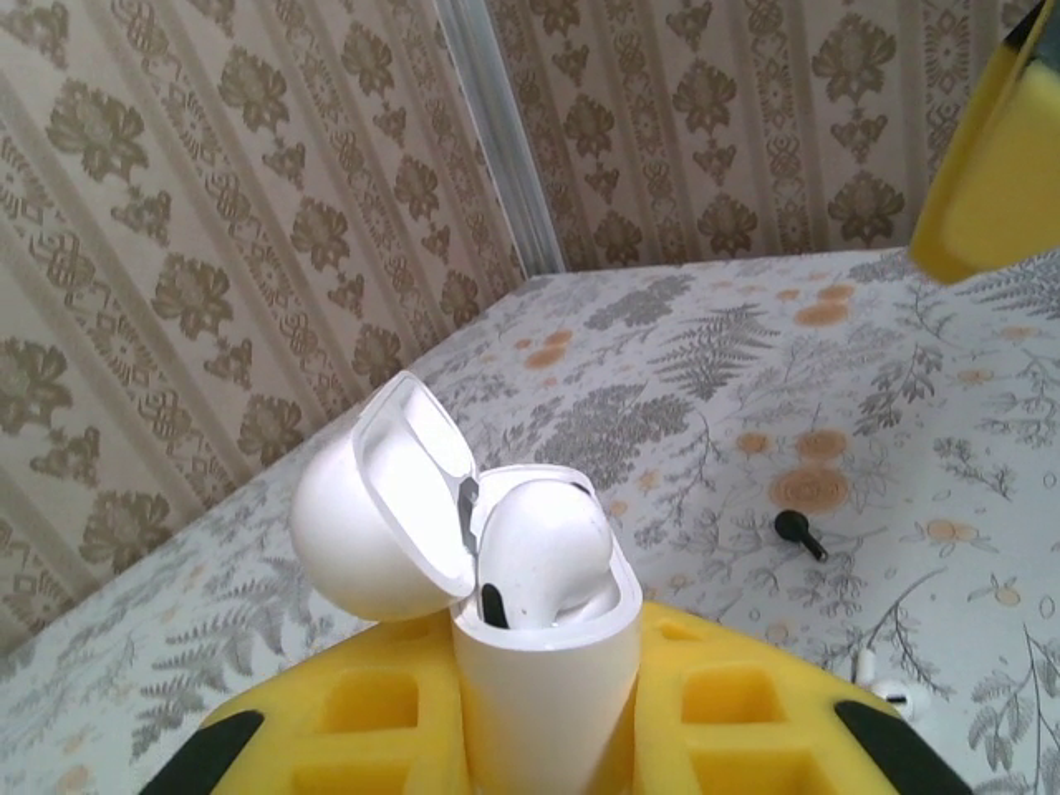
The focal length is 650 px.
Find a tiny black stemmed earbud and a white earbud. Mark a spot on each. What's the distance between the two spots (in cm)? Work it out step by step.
Tiny black stemmed earbud: pixel (792, 525), depth ≈ 31.0 cm
White earbud: pixel (547, 542), depth ≈ 6.9 cm
Gap in the image plane ≈ 13.1 cm
Depth gap = 31.0 - 6.9 = 24.1 cm
Distance = √(gap in the image plane² + depth gap²) = √(13.1² + 24.1²) = 27.4 cm
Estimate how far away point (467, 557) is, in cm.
7.4
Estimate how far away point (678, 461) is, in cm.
40.1
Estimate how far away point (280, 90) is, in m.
0.59
